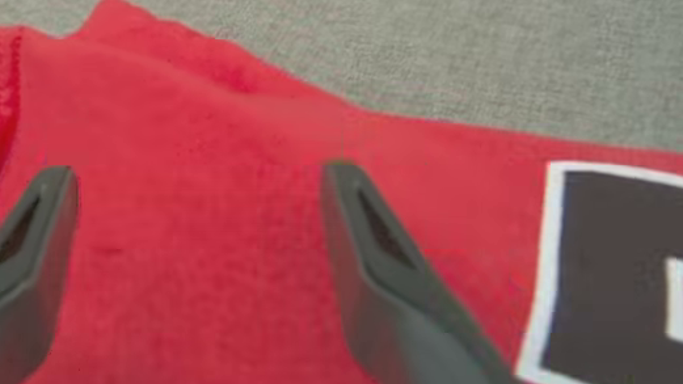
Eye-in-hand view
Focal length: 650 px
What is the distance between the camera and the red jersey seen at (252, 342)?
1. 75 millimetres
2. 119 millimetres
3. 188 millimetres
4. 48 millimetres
2
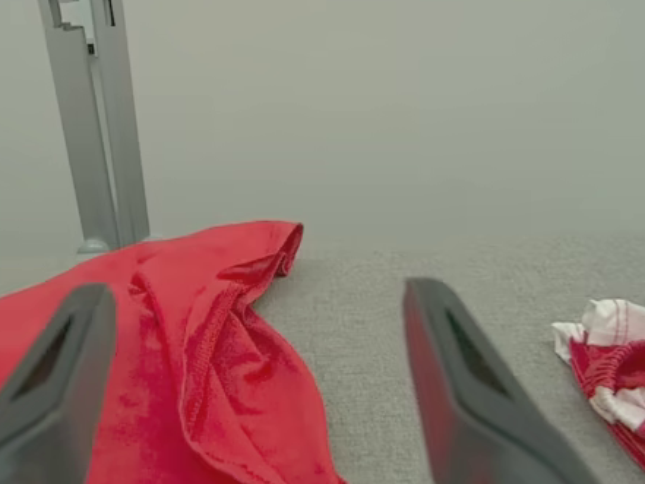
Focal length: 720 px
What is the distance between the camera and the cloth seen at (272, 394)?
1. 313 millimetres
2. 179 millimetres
1
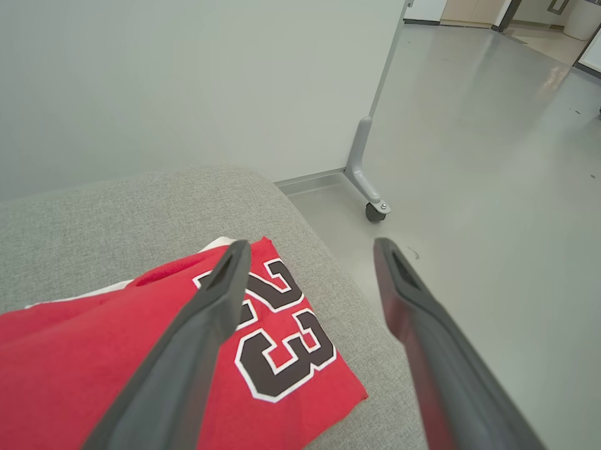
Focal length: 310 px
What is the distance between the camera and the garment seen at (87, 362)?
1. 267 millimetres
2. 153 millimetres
2
